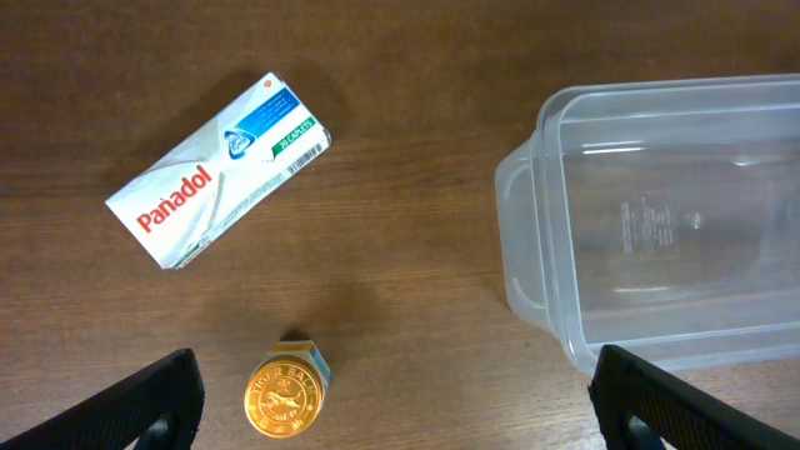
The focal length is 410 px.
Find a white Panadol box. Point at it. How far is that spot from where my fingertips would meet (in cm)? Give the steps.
Where the fingertips would meet: at (397, 369), depth: about 9.5 cm
White Panadol box: at (184, 200), depth: about 22.6 cm
Ahead = object depth - fingertip depth = 22.6 - 9.5 = 13.1 cm
Right of the fingertips: about -12.0 cm
Down from the fingertips: about -4.8 cm
Total distance = sqrt(ahead^2 + right^2 + down^2) = sqrt(13.1^2 + (-12.0)^2 + (-4.8)^2) = 18.4 cm
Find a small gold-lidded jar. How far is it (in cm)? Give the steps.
Location: (290, 379)
Edge pixels: (257, 367), (320, 409)
Size in pixels = sqrt((320 - 257)^2 + (409 - 367)^2) = 76 px
Physical size: about 3.9 cm
Depth = focal length * physical size / size in pixels = 410 * 3.9 / 76 = 21.0 cm
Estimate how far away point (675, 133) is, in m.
0.29
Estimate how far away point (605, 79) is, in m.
0.30
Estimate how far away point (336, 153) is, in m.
0.27
